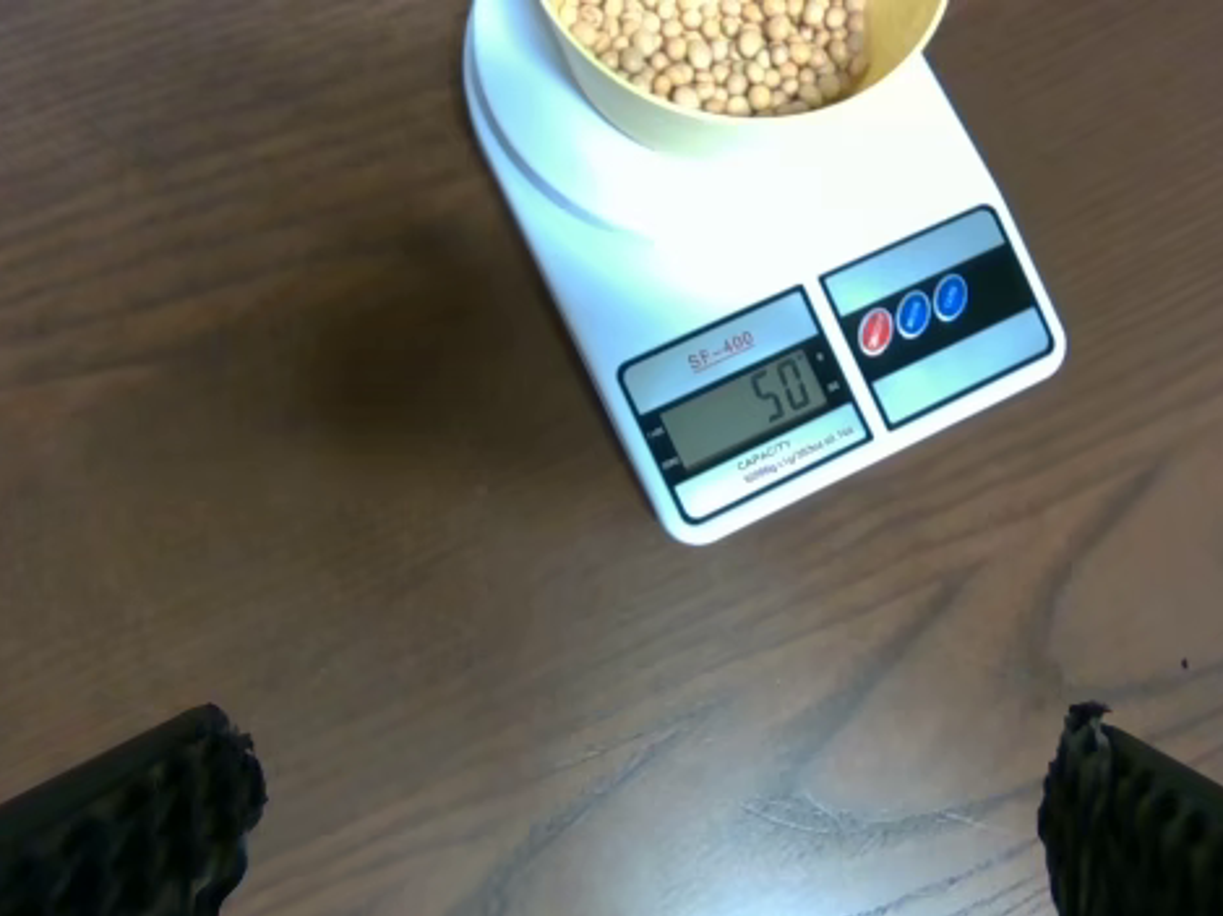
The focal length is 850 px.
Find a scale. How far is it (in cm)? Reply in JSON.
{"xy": [801, 298], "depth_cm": 27.3}
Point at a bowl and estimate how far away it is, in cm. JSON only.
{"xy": [674, 129], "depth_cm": 22.7}
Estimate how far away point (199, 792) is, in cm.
8.8
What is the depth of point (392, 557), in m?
0.270
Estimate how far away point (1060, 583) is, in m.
0.287
